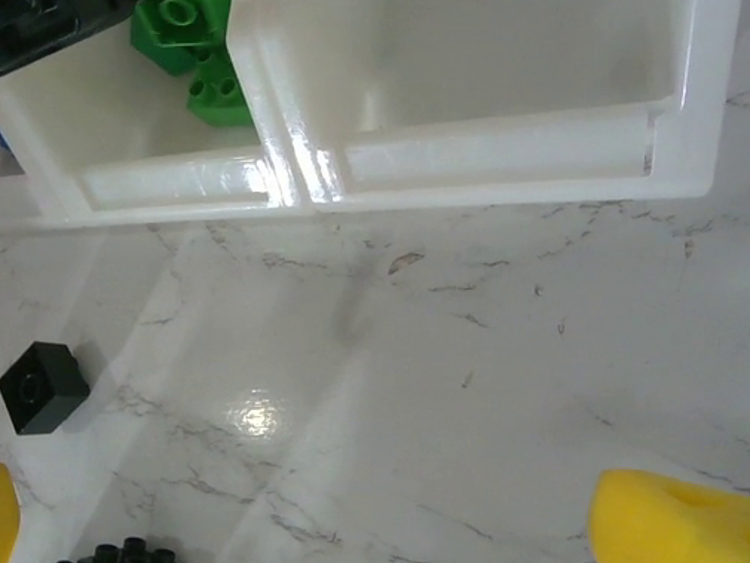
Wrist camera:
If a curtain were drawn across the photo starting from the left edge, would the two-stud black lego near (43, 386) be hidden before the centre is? yes
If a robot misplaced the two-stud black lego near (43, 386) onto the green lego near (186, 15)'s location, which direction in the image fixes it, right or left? left
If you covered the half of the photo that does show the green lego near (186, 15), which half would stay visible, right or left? right
